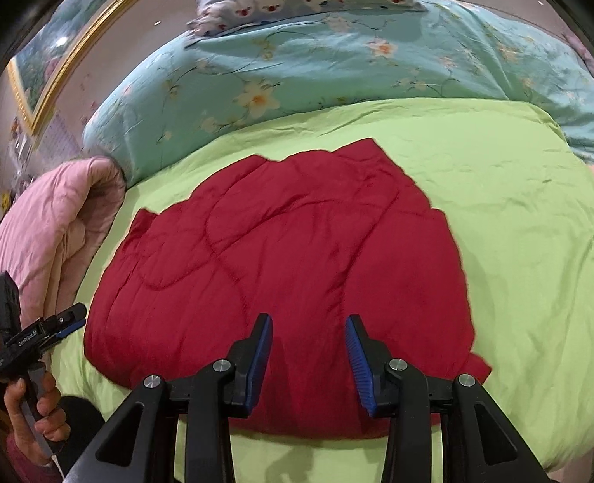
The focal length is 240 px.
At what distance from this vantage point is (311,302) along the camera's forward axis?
146mm

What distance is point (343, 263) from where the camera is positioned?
0.510 ft

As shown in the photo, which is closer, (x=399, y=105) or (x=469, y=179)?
(x=469, y=179)

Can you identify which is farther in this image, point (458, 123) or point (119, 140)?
point (119, 140)

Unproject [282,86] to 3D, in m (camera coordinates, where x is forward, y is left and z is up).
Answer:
(0.474, 0.038, 0.363)

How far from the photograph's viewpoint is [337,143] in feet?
1.52

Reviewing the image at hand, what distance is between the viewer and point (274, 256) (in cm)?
17.1

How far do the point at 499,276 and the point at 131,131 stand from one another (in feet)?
2.91

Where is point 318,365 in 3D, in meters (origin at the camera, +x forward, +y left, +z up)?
(0.126, -0.012, -0.072)

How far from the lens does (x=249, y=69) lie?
0.45m

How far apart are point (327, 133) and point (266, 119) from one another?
0.551ft

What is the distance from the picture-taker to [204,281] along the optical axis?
0.582ft

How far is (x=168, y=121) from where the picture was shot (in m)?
0.54

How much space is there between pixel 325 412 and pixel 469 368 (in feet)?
0.29

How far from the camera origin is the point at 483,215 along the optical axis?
0.23 meters

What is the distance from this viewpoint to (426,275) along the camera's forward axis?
0.445 ft

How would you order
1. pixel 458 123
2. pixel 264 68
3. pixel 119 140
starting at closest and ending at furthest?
pixel 458 123 < pixel 264 68 < pixel 119 140

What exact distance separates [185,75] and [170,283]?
21.77 inches

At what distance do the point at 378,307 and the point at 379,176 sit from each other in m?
0.14

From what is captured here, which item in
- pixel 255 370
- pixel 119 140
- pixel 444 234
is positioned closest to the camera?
pixel 255 370

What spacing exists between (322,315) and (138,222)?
1.283 ft

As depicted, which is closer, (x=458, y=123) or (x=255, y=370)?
(x=255, y=370)

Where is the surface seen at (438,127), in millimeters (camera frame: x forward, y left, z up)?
(386, -283, 238)
